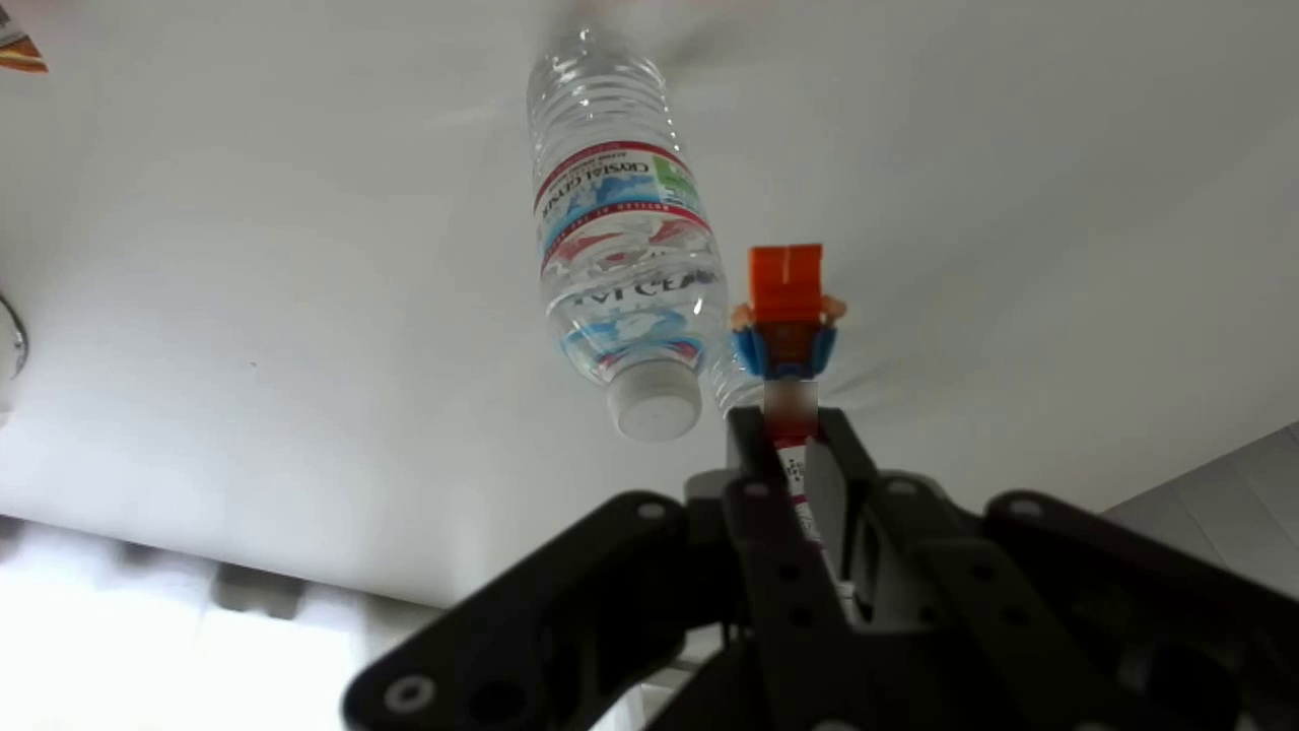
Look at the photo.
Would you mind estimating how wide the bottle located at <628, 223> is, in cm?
In reality, the bottle located at <628, 223> is 5.8 cm wide.

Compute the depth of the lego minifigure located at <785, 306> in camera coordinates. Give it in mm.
The z-distance from the camera to the lego minifigure located at <785, 306> is 163 mm.

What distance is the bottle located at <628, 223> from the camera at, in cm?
The distance between the lens and the bottle located at <628, 223> is 24.0 cm.

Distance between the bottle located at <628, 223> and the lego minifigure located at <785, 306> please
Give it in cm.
The bottle located at <628, 223> and the lego minifigure located at <785, 306> are 9.2 cm apart.

